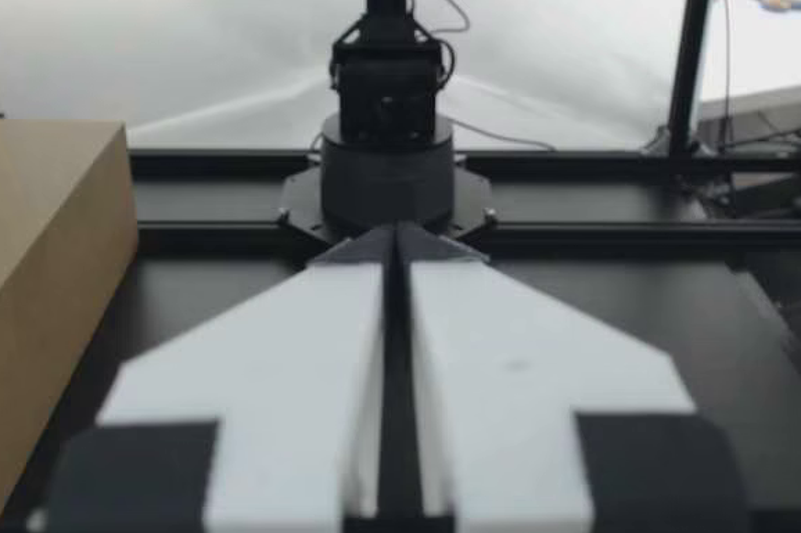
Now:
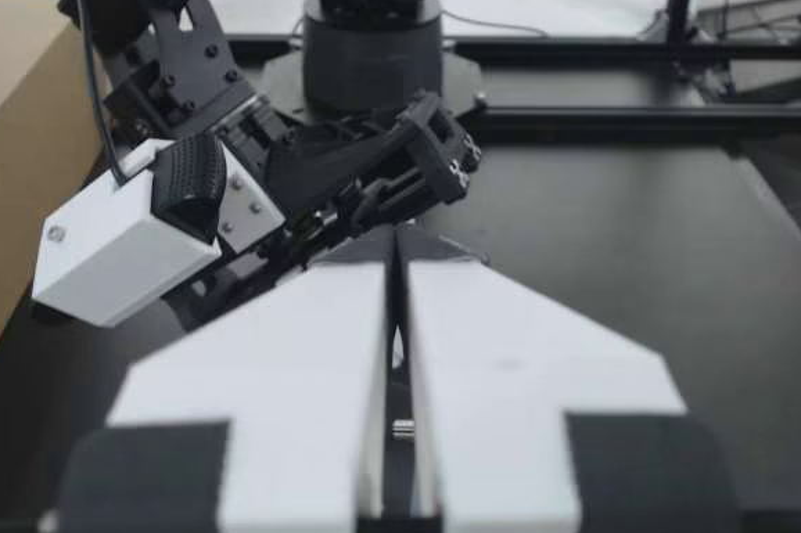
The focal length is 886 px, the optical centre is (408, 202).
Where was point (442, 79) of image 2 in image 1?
[454, 195]
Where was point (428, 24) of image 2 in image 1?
[441, 145]
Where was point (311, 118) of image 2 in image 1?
[328, 234]
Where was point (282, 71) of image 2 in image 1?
[301, 187]
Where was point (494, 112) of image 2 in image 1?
[503, 228]
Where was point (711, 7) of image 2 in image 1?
[712, 118]
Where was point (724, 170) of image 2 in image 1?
[724, 283]
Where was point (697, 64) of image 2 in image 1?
[700, 177]
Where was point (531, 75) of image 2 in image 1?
[539, 189]
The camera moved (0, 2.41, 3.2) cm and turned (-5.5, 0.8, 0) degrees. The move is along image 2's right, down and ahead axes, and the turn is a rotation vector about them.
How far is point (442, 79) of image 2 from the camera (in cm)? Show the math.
Same point in image 1: (454, 195)
Lens distortion: small
With the camera's turn undone = (454, 195) rotated by (5.5, -0.8, 0) degrees = (442, 110)
Parallax in y = 110 - 79 = 31 px
Pixels from centre = 110 - 202 = -92 px
Depth = (focal length * move down - pixels from centre * move ahead) / parallax = (886 * 2.41 - (-92) * 3.2) / 31 = (2135.26 - (-294.4)) / 31 = 2429.66 / 31 = 78.4 cm
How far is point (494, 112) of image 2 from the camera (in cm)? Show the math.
Same point in image 1: (503, 228)
Lens distortion: small
With the camera's turn undone = (503, 228) rotated by (5.5, -0.8, 0) degrees = (491, 143)
Parallax in y = 143 - 112 = 31 px
Pixels from centre = 143 - 202 = -59 px
Depth = (focal length * move down - pixels from centre * move ahead) / parallax = (886 * 2.41 - (-59) * 3.2) / 31 = (2135.26 - (-188.8)) / 31 = 2324.06 / 31 = 75.0 cm
